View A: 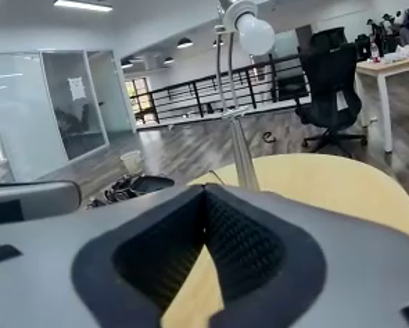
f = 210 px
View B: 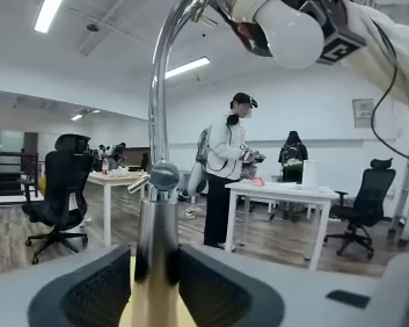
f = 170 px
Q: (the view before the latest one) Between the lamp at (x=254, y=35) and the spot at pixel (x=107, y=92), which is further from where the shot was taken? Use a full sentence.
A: Comparing the lamp at (x=254, y=35) and the spot at pixel (x=107, y=92), the more distant object is the spot at pixel (x=107, y=92).
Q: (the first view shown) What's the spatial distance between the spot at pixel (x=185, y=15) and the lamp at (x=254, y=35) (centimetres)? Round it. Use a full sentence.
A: From the spot at pixel (x=185, y=15) to the lamp at (x=254, y=35) it is 452 centimetres.
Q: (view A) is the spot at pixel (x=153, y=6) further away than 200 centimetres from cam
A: Yes.
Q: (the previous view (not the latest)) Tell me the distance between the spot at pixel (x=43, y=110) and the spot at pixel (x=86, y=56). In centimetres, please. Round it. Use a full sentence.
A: The direct distance between the spot at pixel (x=43, y=110) and the spot at pixel (x=86, y=56) works out to 166 centimetres.
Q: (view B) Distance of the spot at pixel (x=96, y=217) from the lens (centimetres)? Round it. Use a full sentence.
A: The camera sees the spot at pixel (x=96, y=217) at a depth of 237 centimetres.
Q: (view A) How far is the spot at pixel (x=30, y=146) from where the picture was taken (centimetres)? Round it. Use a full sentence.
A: The scene depth at the spot at pixel (x=30, y=146) is 332 centimetres.
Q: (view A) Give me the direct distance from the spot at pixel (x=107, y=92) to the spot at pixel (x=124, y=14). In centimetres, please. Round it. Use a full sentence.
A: The vector from the spot at pixel (x=107, y=92) to the spot at pixel (x=124, y=14) has a length of 210 centimetres.
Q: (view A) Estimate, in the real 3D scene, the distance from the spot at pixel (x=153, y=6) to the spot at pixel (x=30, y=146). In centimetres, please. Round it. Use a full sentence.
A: The 3D distance between the spot at pixel (x=153, y=6) and the spot at pixel (x=30, y=146) comes to 400 centimetres.
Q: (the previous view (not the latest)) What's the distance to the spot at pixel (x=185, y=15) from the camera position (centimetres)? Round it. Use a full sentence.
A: The camera sees the spot at pixel (x=185, y=15) at a depth of 367 centimetres.
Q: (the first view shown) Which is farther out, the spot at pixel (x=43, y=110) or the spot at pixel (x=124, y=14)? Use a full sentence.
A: Of the spot at pixel (x=43, y=110) and the spot at pixel (x=124, y=14), the more remote from the camera is the spot at pixel (x=124, y=14).
